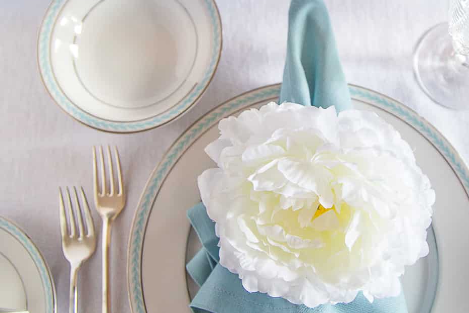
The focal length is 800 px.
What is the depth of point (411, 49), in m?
0.70
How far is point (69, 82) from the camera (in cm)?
65.7
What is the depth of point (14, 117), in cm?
67.2
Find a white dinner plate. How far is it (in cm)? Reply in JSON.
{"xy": [425, 284], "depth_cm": 59.0}
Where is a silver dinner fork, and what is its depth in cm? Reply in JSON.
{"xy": [109, 213], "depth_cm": 62.4}
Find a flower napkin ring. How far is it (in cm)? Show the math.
Position in the image: (315, 204)
Edges: (209, 169), (425, 239)
Apparent size = √((425 - 209)² + (239 - 169)²) = 227 px
Actual size ≈ 13.4 cm
Distance from the camera = focal length · actual size / apparent size = 800 · 13.4 / 227 = 47.2 cm
